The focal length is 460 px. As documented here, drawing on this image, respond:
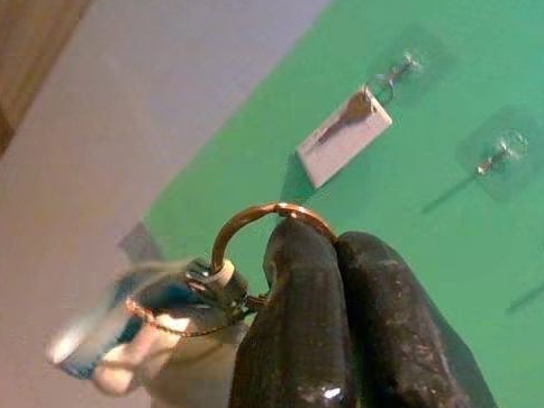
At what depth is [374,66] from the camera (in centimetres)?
37.3

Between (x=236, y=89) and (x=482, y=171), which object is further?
(x=236, y=89)

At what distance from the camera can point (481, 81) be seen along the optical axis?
1.105 feet

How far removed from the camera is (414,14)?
14.20 inches

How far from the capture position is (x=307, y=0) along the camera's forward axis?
411 millimetres

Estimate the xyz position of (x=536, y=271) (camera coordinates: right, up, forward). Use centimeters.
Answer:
(19.1, -4.9, 31.7)

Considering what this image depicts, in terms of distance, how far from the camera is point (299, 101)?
1.325 feet

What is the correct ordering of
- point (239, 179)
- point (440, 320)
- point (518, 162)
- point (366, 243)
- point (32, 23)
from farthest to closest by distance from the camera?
point (32, 23), point (239, 179), point (518, 162), point (366, 243), point (440, 320)

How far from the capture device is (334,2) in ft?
1.29

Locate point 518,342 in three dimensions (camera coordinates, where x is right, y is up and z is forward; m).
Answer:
(0.181, -0.101, 0.321)

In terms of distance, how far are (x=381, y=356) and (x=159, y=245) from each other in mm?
440

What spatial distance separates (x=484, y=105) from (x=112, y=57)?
418 mm

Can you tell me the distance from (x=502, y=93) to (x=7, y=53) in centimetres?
86.5

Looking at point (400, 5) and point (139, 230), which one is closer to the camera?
point (400, 5)

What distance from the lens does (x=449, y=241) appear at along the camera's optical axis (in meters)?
0.34

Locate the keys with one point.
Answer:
(352, 111)

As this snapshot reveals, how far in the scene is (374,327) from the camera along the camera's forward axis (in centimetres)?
6.4

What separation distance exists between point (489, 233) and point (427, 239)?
0.149 feet
